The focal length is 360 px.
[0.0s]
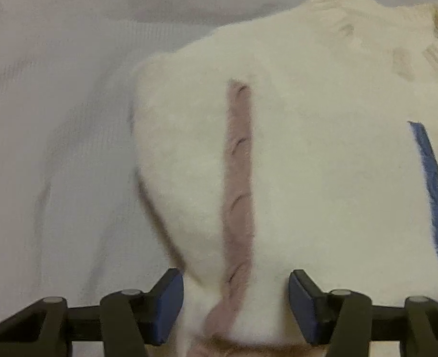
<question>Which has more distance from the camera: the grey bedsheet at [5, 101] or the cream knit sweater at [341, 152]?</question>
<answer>grey bedsheet</answer>
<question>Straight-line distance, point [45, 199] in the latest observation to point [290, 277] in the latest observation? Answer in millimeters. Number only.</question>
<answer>138</answer>
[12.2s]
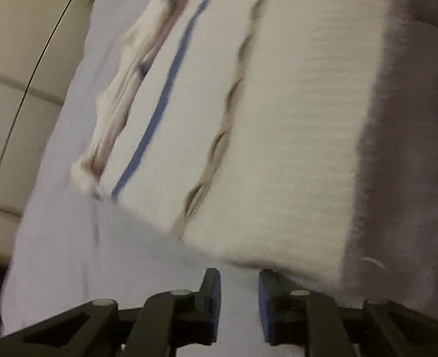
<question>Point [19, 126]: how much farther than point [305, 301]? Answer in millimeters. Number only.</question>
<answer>2114</answer>
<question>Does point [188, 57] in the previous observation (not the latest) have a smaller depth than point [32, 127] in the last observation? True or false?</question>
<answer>True.</answer>
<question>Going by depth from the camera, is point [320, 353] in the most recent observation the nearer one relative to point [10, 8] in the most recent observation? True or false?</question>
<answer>True.</answer>
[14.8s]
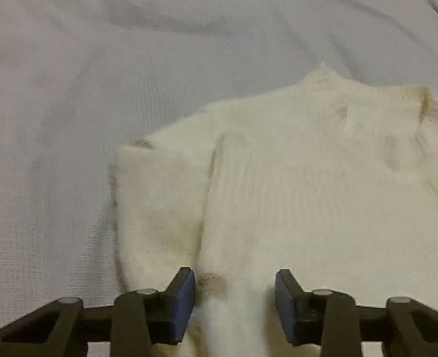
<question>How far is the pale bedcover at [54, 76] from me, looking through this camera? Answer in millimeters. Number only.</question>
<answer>242</answer>
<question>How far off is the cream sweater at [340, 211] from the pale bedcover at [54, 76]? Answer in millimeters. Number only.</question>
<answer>219</answer>
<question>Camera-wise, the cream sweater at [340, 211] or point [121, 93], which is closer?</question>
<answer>cream sweater at [340, 211]</answer>
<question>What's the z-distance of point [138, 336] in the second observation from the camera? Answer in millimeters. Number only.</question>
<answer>79</answer>
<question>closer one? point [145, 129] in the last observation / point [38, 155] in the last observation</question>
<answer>point [38, 155] in the last observation</answer>
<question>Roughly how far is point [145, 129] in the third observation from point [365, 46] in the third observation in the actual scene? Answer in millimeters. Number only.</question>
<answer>319</answer>
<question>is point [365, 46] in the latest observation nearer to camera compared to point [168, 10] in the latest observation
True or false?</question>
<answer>False.</answer>
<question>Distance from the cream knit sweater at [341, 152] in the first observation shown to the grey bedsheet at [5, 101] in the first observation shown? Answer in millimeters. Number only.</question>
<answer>222</answer>
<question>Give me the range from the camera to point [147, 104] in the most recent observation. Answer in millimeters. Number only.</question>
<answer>256</answer>
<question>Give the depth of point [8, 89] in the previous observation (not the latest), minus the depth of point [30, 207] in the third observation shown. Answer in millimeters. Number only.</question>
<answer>1961</answer>
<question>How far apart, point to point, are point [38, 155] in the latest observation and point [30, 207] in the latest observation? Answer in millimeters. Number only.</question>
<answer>37</answer>
